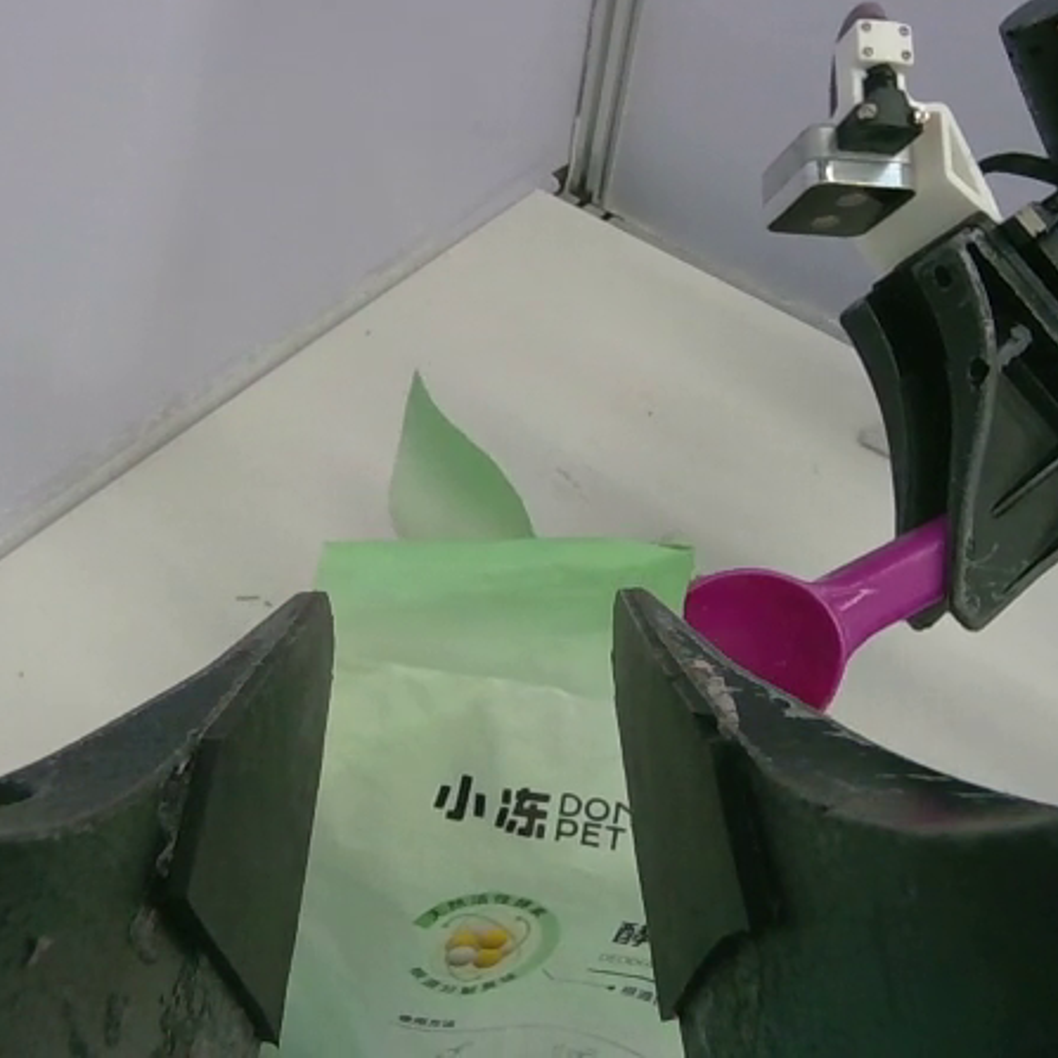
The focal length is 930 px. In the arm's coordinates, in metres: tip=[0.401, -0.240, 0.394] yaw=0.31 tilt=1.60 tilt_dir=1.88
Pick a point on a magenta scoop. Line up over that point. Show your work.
Magenta scoop: at (791, 630)
Going straight down, the gripper lands at: (457, 907)
Error right in the picture ≈ 0.104 m
Error up in the picture ≈ 0.072 m
Picture right, in the arm's axes = (cos(yaw), sin(yaw)) = (cos(0.31), sin(0.31)) = (0.952, 0.305)
Picture up, in the arm's axes = (-sin(yaw), cos(yaw)) = (-0.305, 0.952)
Move = error right · picture right + error up · picture up = 0.104 · (0.952, 0.305) + 0.072 · (-0.305, 0.952) = (0.077, 0.100) m
Target = tip + move = (0.401, -0.240) + (0.077, 0.100) = (0.478, -0.140) m
Length of the move = √(0.077² + 0.100²) = 0.126 m
Already lined up (within 0.02 m)? 0.126 ≥ 0.02, so no
